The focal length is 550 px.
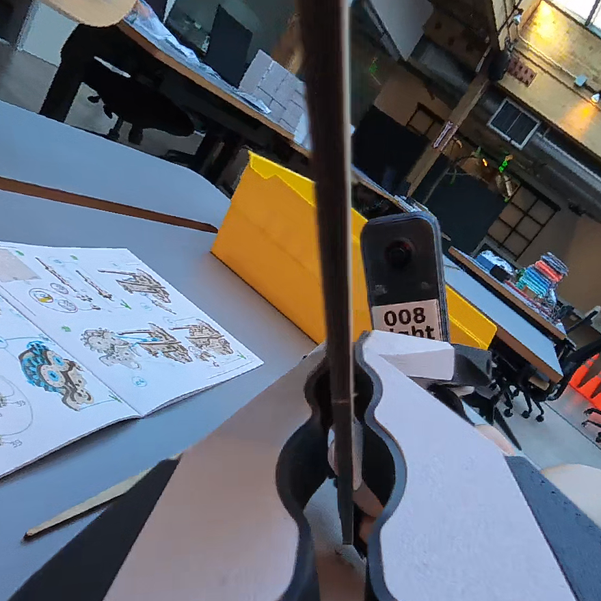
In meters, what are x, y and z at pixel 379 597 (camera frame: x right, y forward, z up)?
(0.010, 0.065, -0.039)

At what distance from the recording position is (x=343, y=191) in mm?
79

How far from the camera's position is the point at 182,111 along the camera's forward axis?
2.967m

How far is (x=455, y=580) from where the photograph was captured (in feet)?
0.217

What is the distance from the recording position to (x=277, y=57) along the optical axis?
4.832 meters

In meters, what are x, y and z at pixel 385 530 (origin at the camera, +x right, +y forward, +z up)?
(0.013, 0.075, -0.034)

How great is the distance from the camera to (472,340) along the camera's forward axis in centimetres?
46.8

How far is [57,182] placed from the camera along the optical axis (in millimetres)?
495

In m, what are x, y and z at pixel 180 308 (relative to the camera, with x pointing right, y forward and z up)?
(-0.085, 0.424, -0.011)

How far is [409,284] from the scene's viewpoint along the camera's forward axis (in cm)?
31.6

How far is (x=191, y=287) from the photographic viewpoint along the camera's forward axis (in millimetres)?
474

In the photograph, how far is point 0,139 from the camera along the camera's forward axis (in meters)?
0.506
